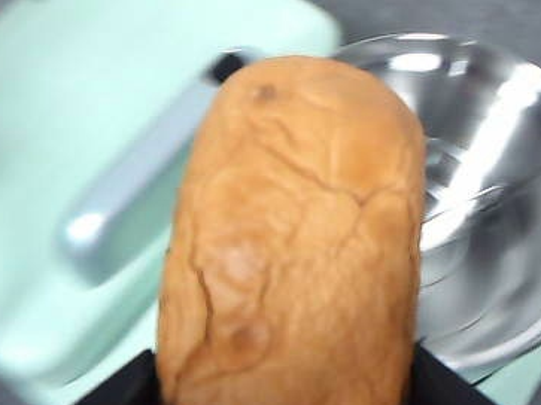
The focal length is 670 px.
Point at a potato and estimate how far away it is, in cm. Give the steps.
Pixel: (288, 292)
Edges: (162, 290), (415, 306)
Size in the image = sqrt((415 - 162)^2 + (306 - 290)^2) = 254 px
Real size: about 4.2 cm
Depth = focal length * real size / size in the image = 670 * 4.2 / 254 = 11.1 cm
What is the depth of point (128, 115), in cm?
35.9
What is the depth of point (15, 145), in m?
0.353
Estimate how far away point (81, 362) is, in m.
0.327
